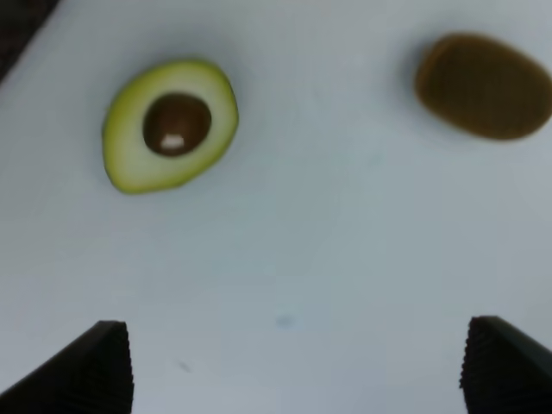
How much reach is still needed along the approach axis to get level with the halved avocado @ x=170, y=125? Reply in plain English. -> The fingertips would come level with the halved avocado @ x=170, y=125 after a forward move of 17 centimetres.
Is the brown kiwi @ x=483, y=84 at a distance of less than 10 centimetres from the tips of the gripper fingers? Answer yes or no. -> No
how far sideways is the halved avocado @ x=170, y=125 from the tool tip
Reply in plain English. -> The off-center distance of the halved avocado @ x=170, y=125 from the gripper centerline is 6 centimetres left.
